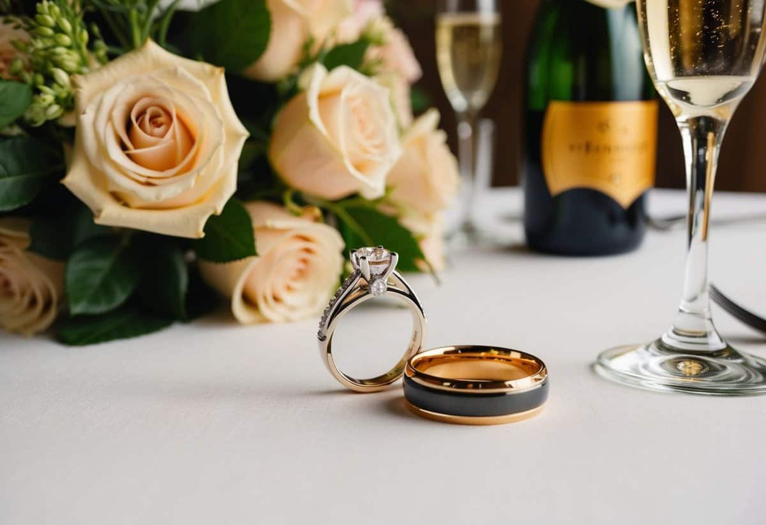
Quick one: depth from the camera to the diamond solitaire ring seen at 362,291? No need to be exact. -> 220 mm
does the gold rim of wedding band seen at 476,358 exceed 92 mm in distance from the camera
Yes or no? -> yes
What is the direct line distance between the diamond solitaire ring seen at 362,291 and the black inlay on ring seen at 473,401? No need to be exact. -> 28 mm
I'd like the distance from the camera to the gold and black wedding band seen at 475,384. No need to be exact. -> 208 mm
